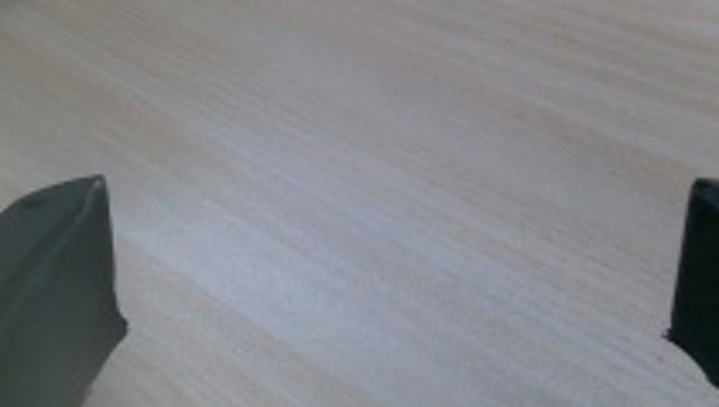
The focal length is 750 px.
**Question:** Tell me the distance from the viewpoint to pixel 22,63. Measure in m.
**Answer:** Roughly 0.207 m

**Question:** Compute the depth of pixel 326,35 in camera coordinates. Measure in m.
**Answer:** Roughly 0.199 m

**Question:** What is the distance between the camera and pixel 138,391 in m?
**Answer:** Roughly 0.159 m

**Question:** Guess how far pixel 405,196 is from the lens. Measure in m.
**Answer:** Roughly 0.174 m

**Question:** Estimate how far from the lens pixel 83,172 is. Measure in m.
**Answer:** Roughly 0.188 m

**Question:** What distance is pixel 689,367 from the camera at in m?
**Answer:** Roughly 0.149 m

**Question:** Along the viewing direction, how far away is pixel 142,121 in m?
**Answer:** Roughly 0.192 m

**Question:** Distance of pixel 138,391 relative to pixel 689,367 in m?
**Answer:** Roughly 0.112 m

